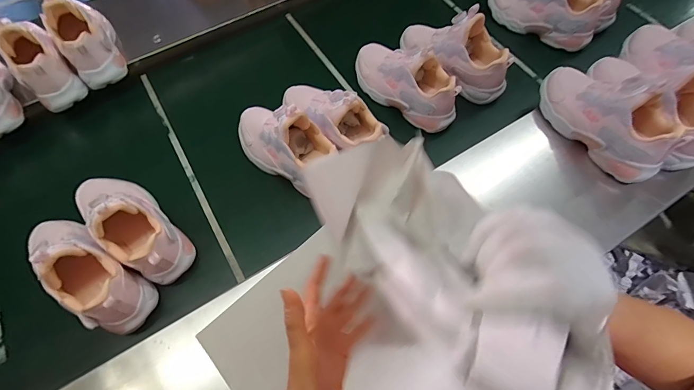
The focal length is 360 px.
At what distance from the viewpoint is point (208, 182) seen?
1.933 feet

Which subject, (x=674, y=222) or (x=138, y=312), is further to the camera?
(x=674, y=222)

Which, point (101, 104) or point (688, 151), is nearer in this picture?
point (688, 151)

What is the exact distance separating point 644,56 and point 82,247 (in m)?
0.916

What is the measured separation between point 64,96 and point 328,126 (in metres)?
0.456

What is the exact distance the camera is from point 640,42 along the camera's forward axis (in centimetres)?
62.0

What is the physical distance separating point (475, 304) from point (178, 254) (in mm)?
430

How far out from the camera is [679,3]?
2.827ft

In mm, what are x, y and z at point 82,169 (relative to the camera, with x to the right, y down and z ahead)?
(-540, -52, 726)

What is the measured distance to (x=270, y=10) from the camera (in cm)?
75.7

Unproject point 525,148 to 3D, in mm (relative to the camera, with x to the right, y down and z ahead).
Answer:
(290, -75, 580)

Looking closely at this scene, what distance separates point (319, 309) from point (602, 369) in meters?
0.232

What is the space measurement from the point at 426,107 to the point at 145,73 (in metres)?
0.533

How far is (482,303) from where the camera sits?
0.619ft

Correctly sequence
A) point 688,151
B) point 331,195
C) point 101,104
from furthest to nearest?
point 101,104 → point 688,151 → point 331,195

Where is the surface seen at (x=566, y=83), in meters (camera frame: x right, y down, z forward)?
(0.352, -0.178, 0.572)

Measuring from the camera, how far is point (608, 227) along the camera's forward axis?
1.814 feet

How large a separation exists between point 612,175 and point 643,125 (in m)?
0.083

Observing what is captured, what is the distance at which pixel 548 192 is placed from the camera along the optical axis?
556 millimetres

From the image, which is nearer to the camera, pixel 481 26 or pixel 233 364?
pixel 233 364

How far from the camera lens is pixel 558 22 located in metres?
0.669

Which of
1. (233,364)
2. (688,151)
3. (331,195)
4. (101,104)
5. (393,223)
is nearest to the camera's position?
(393,223)

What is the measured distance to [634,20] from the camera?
2.326ft
